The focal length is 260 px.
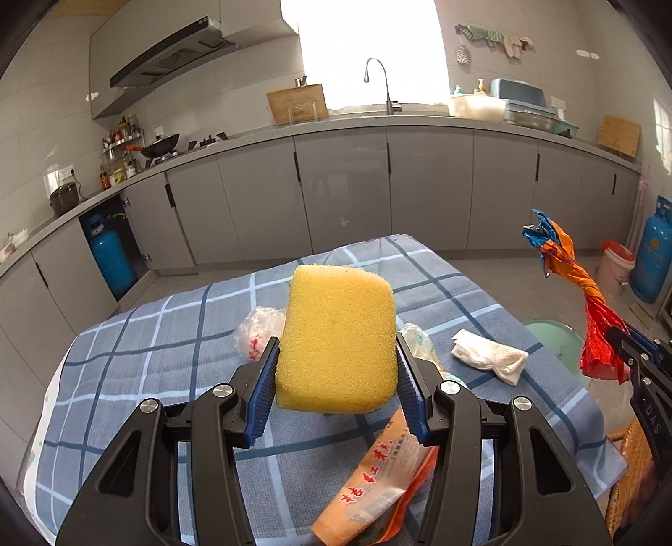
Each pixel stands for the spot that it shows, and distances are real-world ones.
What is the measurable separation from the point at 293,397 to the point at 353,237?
1.273 m

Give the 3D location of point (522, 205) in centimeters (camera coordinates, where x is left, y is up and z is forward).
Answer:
(-102.5, 37.7, 109.0)

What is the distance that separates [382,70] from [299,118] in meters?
0.610

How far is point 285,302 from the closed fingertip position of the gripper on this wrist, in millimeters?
315

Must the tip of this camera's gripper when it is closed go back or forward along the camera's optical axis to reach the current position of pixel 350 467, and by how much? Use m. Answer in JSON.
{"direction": "forward", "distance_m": 0.075}

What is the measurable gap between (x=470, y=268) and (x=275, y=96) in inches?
59.97

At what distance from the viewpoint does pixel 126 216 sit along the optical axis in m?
1.395

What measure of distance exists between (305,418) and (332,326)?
0.208 meters

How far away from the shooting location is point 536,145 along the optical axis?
2.922 ft

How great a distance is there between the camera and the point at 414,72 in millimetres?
1225

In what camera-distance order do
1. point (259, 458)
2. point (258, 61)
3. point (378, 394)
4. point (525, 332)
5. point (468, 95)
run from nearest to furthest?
point (378, 394) < point (259, 458) < point (525, 332) < point (468, 95) < point (258, 61)

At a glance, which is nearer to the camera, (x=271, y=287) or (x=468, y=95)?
(x=271, y=287)

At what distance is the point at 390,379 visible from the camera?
0.096 m

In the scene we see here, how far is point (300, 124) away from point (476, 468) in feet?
4.080

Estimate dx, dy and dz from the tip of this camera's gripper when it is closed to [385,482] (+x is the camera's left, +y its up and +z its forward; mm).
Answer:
(-46, -144, 37)

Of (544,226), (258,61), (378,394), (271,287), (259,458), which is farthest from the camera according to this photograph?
(258,61)

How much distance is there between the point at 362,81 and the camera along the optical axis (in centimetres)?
130.9

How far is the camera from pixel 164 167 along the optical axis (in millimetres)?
1179

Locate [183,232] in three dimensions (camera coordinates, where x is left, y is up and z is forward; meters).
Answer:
(0.933, 0.269, 1.421)

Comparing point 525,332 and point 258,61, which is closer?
point 525,332

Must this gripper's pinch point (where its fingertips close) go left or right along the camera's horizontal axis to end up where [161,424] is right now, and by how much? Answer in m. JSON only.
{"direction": "left", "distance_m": 0.050}

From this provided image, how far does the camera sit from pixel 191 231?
1.413 m

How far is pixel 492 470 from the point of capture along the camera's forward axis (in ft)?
0.537

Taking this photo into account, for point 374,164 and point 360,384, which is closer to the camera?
point 360,384

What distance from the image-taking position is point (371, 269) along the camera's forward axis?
0.493m

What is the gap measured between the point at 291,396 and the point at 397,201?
1223mm

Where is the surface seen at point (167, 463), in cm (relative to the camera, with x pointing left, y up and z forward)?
(4.7, -5.3, 4.7)
